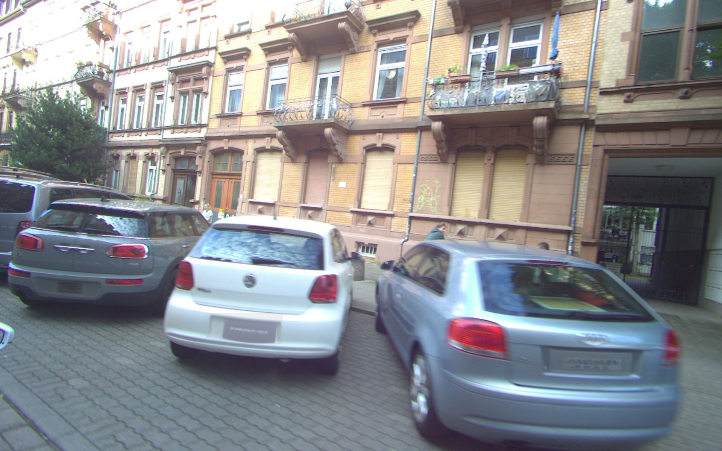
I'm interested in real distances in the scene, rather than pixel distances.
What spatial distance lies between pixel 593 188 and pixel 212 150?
15726mm

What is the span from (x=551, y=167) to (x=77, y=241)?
1039 centimetres

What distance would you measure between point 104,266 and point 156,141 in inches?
738

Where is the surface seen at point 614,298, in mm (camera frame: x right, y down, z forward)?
(1840, 446, 2714)

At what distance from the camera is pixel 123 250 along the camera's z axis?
4.43 metres

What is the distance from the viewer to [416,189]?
12.1 metres

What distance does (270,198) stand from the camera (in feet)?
52.3

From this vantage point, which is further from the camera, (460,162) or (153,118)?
(153,118)

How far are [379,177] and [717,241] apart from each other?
32.2 ft

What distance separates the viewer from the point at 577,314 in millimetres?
2397

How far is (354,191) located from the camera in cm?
1346

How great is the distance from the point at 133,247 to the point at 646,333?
497 centimetres

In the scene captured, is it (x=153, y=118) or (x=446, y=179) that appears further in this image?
(x=153, y=118)

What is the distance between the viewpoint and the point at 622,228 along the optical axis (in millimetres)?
32408

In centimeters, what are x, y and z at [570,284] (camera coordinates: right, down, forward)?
(165, 38, 294)

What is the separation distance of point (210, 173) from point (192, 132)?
93.0 inches

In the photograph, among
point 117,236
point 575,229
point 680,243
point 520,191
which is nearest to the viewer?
point 117,236

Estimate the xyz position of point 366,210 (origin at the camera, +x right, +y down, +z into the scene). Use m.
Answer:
(0.12, -0.86, 13.08)

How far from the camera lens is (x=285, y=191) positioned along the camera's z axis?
15.3 meters

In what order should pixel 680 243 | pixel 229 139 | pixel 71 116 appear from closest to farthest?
pixel 680 243 < pixel 229 139 < pixel 71 116

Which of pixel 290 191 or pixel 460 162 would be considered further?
pixel 290 191

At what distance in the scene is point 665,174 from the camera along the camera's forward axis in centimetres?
1121

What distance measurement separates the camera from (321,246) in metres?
3.53
